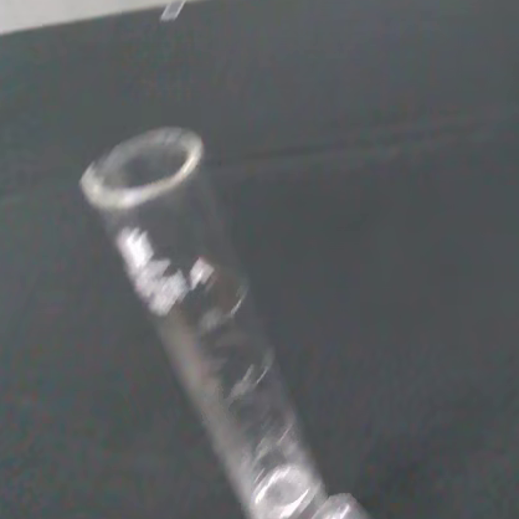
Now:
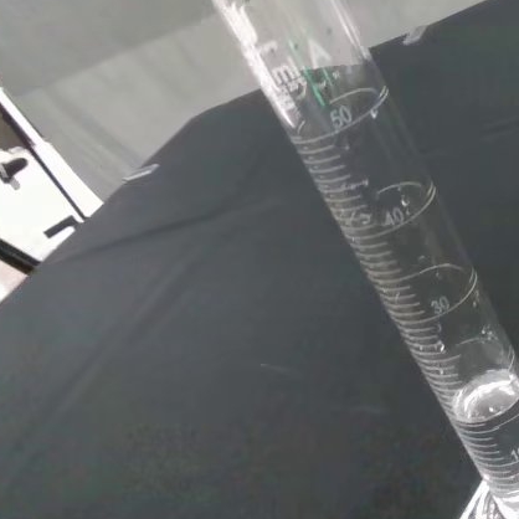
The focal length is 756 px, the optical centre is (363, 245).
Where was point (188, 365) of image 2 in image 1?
out of view
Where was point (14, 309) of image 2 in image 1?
out of view
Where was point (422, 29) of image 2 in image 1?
[180, 4]
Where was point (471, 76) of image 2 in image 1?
[232, 81]
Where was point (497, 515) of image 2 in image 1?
out of view
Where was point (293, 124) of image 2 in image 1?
[168, 311]
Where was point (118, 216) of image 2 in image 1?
out of view
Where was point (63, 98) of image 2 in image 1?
out of view
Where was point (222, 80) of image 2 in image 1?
out of view
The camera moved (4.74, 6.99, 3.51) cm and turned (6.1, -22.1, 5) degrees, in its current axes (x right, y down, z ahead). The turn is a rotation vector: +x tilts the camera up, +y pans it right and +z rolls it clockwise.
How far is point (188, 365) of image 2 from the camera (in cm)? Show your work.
Same point in image 1: out of view, so can't triangulate
Depth by eye ≈ 45.0 cm
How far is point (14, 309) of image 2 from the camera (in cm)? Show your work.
Same point in image 1: out of view, so can't triangulate
Depth by eye ≈ 68.4 cm
